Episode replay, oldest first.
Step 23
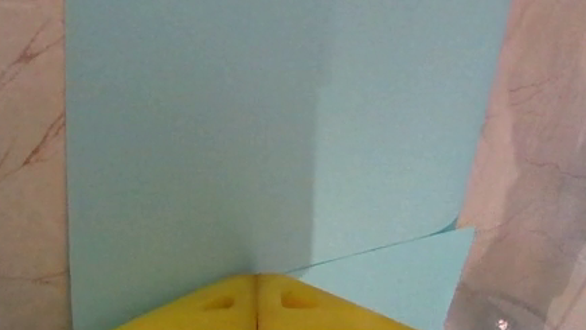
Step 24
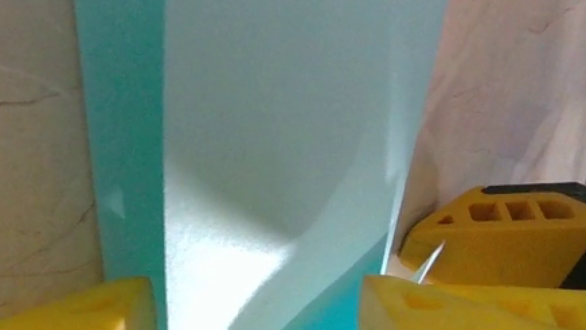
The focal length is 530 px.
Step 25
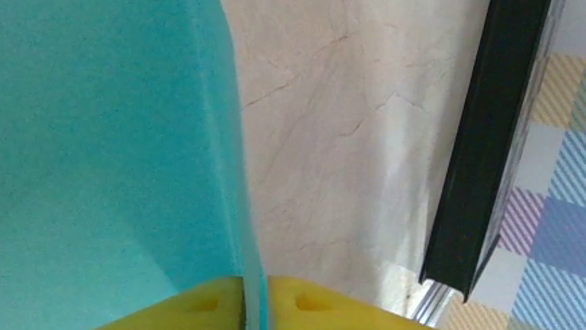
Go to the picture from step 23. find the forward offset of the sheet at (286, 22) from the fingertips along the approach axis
1.3 cm
